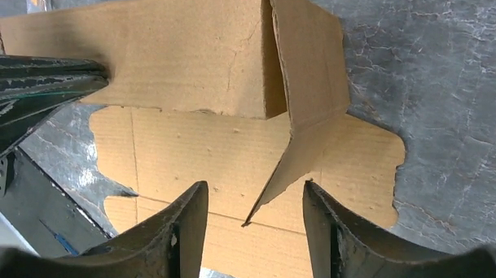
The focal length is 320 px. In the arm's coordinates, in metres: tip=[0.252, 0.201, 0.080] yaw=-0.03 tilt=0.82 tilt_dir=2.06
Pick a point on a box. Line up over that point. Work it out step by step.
Box: pixel (229, 80)
Where the gripper would land: (304, 160)
Gap right in the image ≈ 0.000 m
Gap up in the image ≈ 0.049 m
Image right, in the arm's axes = (cos(yaw), sin(yaw)) = (cos(-0.03), sin(-0.03)) = (1.000, -0.030)
Image up, in the arm's axes = (-sin(yaw), cos(yaw)) = (0.030, 1.000)
Move = gap right * image right + gap up * image up = 0.000 * (1.000, -0.030) + 0.049 * (0.030, 1.000) = (0.001, 0.049) m
Goal = tip + move = (0.252, 0.201) + (0.001, 0.049) = (0.253, 0.250) m
Length of the move = sqrt(0.001^2 + 0.049^2) = 0.049 m
Lined up before moving (within 0.02 m)? 0.049 >= 0.02, so no
